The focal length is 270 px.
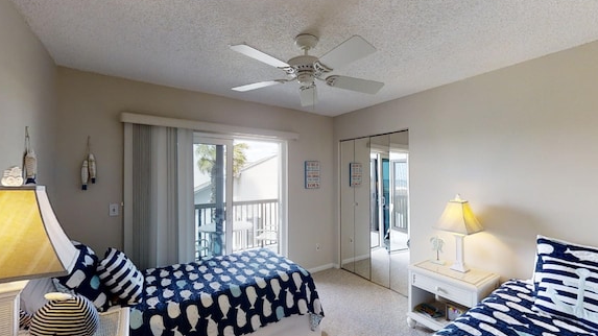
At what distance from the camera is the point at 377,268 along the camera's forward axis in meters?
3.59

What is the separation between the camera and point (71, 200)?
2522 millimetres

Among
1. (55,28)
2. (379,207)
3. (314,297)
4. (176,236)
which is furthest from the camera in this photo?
(379,207)

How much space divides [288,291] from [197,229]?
4.80 ft

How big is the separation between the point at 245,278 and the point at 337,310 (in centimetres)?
124

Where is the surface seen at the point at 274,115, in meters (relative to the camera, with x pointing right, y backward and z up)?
(-0.32, -3.70, 0.73)

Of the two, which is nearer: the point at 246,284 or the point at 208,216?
the point at 246,284

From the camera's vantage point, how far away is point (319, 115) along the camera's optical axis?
4169 millimetres

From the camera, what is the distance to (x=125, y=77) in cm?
273

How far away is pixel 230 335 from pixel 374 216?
7.79 ft

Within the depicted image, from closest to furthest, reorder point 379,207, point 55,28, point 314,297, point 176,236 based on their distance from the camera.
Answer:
1. point 55,28
2. point 314,297
3. point 176,236
4. point 379,207

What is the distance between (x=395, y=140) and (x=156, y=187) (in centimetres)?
282

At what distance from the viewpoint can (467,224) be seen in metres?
2.31

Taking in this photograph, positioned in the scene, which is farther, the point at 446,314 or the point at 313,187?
the point at 313,187

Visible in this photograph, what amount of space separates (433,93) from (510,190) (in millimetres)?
1247

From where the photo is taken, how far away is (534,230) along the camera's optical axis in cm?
213

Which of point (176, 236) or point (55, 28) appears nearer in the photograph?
point (55, 28)

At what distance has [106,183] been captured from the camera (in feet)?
8.75

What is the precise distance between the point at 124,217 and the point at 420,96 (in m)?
3.41

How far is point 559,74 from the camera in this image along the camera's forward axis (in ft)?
6.65

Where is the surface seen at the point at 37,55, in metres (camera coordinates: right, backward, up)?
(-1.84, -1.95, 0.79)

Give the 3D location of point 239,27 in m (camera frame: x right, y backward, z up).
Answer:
(-0.39, -1.78, 0.92)

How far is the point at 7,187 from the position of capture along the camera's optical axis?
87 cm
